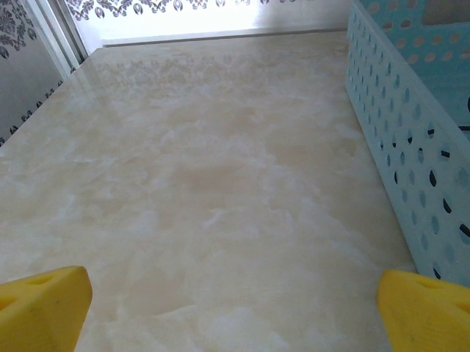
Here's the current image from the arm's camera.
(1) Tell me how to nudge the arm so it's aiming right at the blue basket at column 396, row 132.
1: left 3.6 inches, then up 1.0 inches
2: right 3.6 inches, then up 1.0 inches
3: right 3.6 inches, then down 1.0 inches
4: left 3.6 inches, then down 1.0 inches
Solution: 2: right 3.6 inches, then up 1.0 inches
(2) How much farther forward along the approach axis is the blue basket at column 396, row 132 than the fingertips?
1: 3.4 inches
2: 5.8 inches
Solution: 1: 3.4 inches
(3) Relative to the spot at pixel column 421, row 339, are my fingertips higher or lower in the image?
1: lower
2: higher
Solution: 2: higher
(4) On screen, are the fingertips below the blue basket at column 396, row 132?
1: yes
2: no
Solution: 1: yes
